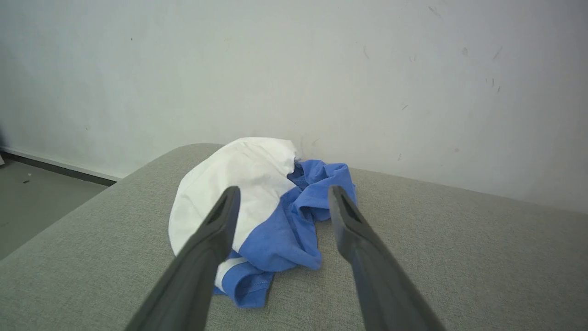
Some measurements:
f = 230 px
Query: Along the viewing direction, how far away is point 511,143 (cm)? Format: JSON
Result: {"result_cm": 52}
Query: Along the viewing direction, how far away is point 274,304 (cm)? Format: JSON
Result: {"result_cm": 22}
Query: Along the viewing direction, how far away is point 392,102 (cm)? Format: JSON
Result: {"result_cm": 55}
Query: Along the viewing direction, how far away is point 283,181 (cm)? Format: JSON
Result: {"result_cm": 32}
Query: Along the viewing direction, how far away is point 520,309 (cm)? Format: JSON
Result: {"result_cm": 22}
Query: Along the viewing direction, how far away is point 275,256 (cm)? Format: JSON
Result: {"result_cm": 22}
Query: Between point 392,102 and point 367,49, what's the distance (cm)? Format: JSON
Result: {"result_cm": 14}
Query: If I'm looking through this camera, how far away is point 367,49 (cm)? Format: JSON
Result: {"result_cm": 50}
